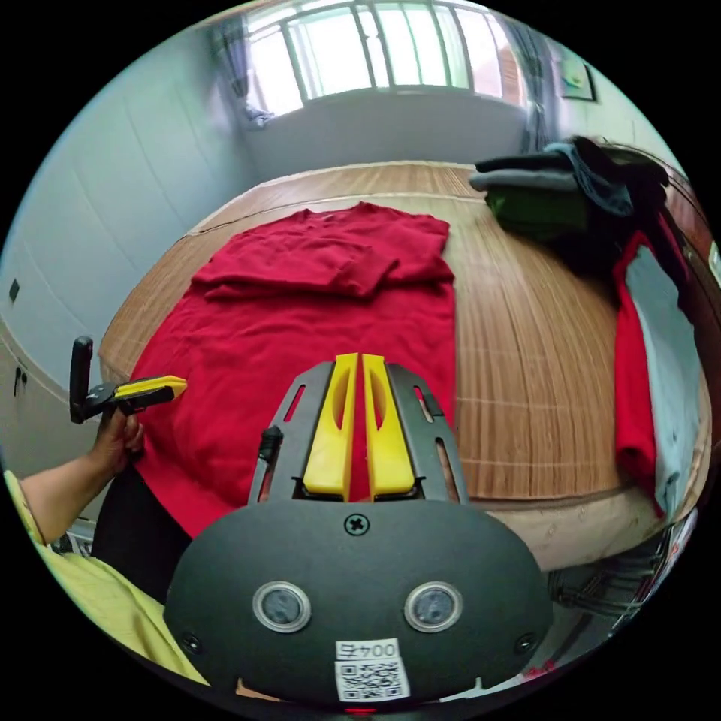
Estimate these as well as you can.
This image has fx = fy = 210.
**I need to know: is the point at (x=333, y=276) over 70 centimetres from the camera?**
no

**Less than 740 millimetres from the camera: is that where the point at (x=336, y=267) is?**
yes

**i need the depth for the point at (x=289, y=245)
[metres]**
0.489 metres

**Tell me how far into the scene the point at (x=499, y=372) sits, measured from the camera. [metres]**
0.267 metres

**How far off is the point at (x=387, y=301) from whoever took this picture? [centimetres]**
35.4 centimetres

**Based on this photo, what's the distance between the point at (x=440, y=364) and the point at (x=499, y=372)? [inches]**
3.6 inches

